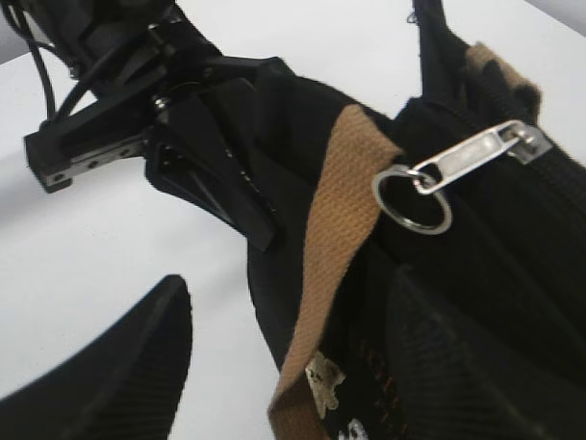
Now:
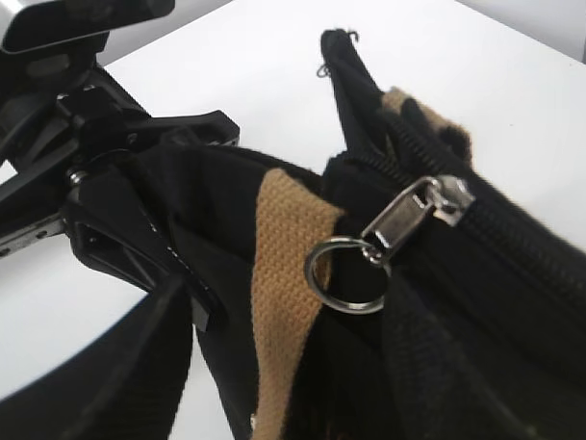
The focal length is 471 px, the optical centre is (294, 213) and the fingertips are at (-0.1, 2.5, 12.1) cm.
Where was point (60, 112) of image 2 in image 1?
[152, 40]
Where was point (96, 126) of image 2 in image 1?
[183, 56]
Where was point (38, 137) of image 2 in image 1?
[127, 62]
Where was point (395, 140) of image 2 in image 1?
[474, 89]
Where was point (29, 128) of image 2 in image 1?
[122, 53]
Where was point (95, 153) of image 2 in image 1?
[176, 83]
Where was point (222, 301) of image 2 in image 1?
[285, 223]
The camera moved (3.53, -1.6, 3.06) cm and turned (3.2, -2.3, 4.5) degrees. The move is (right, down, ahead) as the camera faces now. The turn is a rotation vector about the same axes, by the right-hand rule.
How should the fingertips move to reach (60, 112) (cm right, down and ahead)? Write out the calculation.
Match in image 1: (152, 40)
Lens distortion: small
With the camera's turn undone = (152, 40) rotated by (-3.2, 2.3, -4.5) degrees = (163, 82)
Parallax in x = 163 - 60 = 103 px
Pixels from centre = 163 - 294 = -131 px
Depth = (focal length · move right - pixels from centre · move ahead) / parallax = (471 · 3.53 - (-131) · 3.06) / 103 = (1662.63 - (-400.86)) / 103 = 2063.49 / 103 = 20.0 cm
Right of the camera = (x - centre x) · depth / focal length = (60 - 294) · 20.0 / 471 = -9.9 cm
Down from the camera = (y - centre y) · depth / focal length = (112 - 213) · 20.0 / 471 = -4.3 cm
Offset = (right, down, depth) - fingertips = (-9.9, -4.3, 20.0) - (-0.1, 2.5, 12.1) = (-9.8, -6.8, 7.9) cm
Between the fingers? no
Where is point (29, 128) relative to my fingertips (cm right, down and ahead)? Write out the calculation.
Match in image 1: (122, 53)
Lens distortion: small
With the camera's turn undone = (122, 53) rotated by (-3.2, 2.3, -4.5) degrees = (135, 97)
Parallax in x = 135 - 29 = 106 px
Pixels from centre = 135 - 294 = -159 px
Depth = (focal length · move right - pixels from centre · move ahead) / parallax = (471 · 3.53 - (-159) · 3.06) / 106 = (1662.63 - (-486.54)) / 106 = 2149.17 / 106 = 20.3 cm
Right of the camera = (x - centre x) · depth / focal length = (29 - 294) · 20.3 / 471 = -11.4 cm
Down from the camera = (y - centre y) · depth / focal length = (128 - 213) · 20.3 / 471 = -3.7 cm
Offset = (right, down, depth) - fingertips = (-11.4, -3.7, 20.3) - (-0.1, 2.5, 12.1) = (-11.3, -6.2, 8.2) cm
Between the fingers? no
